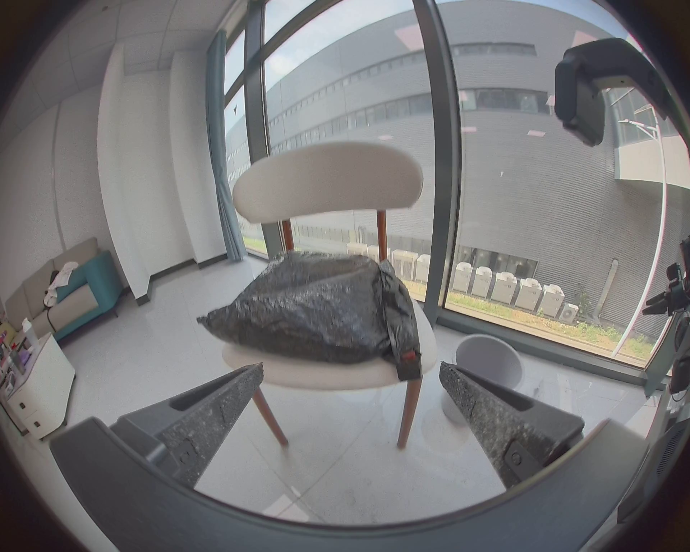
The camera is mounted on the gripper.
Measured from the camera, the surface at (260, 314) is 10 in away.
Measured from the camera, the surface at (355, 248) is 48 in away.
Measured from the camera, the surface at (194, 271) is 78 in away.
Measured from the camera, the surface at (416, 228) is 35 in away.
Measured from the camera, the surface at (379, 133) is 33 in away.
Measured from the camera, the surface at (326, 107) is 37 in away.
